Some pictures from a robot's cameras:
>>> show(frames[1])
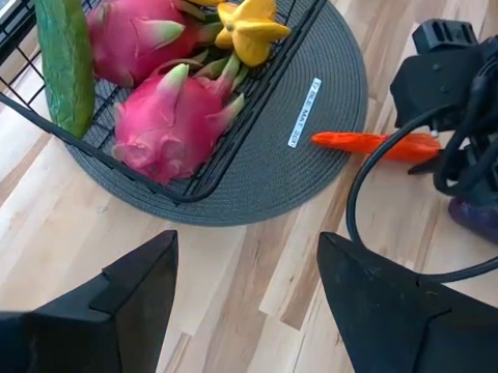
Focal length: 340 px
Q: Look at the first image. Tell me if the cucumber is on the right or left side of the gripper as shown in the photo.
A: left
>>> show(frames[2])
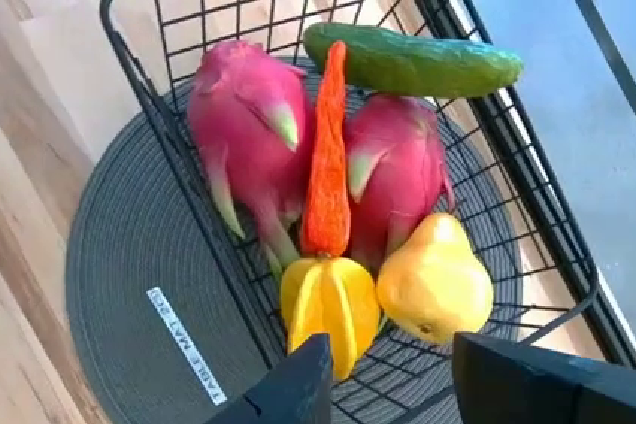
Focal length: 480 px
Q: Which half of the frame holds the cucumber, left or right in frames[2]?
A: right
